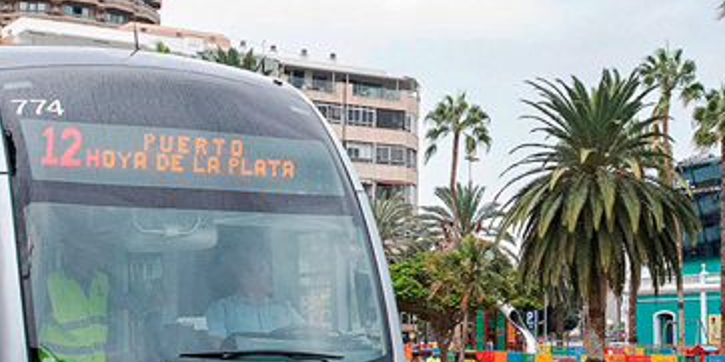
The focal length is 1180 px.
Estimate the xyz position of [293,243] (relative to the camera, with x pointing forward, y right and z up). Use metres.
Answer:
(6.24, -0.37, -0.33)

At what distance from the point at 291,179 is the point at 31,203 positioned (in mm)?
1422

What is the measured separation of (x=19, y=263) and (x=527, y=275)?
3959 centimetres

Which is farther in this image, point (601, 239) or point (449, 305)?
point (449, 305)

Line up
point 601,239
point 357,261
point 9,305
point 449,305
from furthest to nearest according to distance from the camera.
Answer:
point 449,305, point 601,239, point 357,261, point 9,305

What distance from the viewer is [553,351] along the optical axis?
246 ft

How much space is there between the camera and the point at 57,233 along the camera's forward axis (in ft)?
18.6

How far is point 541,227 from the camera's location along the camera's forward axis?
42951mm

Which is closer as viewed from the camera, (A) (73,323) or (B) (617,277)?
(A) (73,323)

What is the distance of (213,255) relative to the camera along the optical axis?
596cm

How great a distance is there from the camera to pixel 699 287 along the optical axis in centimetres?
7701

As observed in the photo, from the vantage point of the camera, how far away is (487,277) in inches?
2049

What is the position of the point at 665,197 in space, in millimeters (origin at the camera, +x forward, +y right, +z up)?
(43644, 11306, -607)

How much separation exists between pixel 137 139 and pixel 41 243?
0.80 metres

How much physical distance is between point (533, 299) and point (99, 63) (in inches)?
2556

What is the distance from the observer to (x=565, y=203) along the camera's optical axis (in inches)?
1689

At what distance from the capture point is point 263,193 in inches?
247

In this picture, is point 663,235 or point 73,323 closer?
point 73,323

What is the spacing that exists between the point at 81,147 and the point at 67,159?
11 cm

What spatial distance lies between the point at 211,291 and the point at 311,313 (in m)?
0.57

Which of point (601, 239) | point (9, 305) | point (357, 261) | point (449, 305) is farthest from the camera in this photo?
point (449, 305)

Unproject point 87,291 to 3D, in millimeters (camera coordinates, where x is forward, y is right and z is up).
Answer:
(5583, -1305, -524)

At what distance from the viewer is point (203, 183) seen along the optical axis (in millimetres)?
6139
